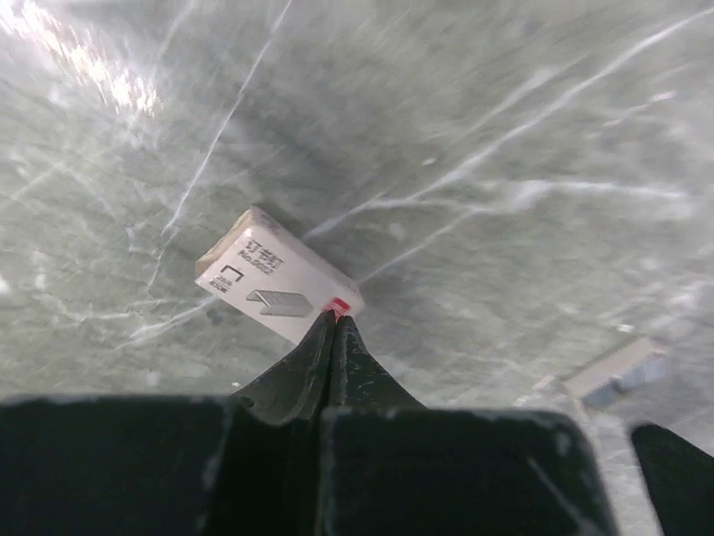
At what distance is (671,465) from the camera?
0.617 feet

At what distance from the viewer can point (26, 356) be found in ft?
0.536

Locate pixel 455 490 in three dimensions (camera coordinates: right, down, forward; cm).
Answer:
(0.7, 1.5, 2.9)

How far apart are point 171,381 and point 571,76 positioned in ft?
0.645

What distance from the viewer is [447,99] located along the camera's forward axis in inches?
5.79

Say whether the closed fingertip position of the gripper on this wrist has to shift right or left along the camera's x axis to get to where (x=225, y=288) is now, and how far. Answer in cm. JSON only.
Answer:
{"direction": "left", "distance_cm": 3.8}

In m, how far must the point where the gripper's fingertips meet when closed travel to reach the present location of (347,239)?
0.035

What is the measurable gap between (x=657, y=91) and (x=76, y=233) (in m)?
0.215

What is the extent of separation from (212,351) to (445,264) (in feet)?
0.343

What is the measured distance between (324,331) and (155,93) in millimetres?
84

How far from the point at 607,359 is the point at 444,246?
0.476ft

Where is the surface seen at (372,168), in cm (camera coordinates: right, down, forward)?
(0.6, -3.6, 15.4)

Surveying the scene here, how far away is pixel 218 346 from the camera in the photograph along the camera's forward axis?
0.182 m

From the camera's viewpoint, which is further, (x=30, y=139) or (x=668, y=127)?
(x=668, y=127)

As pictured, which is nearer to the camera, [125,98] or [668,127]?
[125,98]

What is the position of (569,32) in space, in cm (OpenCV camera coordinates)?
(7.2, -7.9, 14.4)

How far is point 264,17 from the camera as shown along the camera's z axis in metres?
0.122

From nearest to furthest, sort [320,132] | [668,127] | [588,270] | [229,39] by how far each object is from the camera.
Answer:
[229,39] < [320,132] < [668,127] < [588,270]

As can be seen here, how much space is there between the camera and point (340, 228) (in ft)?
0.540

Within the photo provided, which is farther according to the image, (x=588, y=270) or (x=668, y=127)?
(x=588, y=270)

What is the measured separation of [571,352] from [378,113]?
17.7 cm

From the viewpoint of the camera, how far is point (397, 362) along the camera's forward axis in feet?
0.695

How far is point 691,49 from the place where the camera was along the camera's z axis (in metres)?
0.158

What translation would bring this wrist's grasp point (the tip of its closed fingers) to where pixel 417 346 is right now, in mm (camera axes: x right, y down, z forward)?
(36, 19, 60)

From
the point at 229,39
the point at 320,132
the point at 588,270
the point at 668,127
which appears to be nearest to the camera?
the point at 229,39

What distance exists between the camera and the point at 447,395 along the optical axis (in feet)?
0.773

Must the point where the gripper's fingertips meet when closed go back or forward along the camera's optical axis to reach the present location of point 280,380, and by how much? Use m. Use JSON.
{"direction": "back", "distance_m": 0.062}
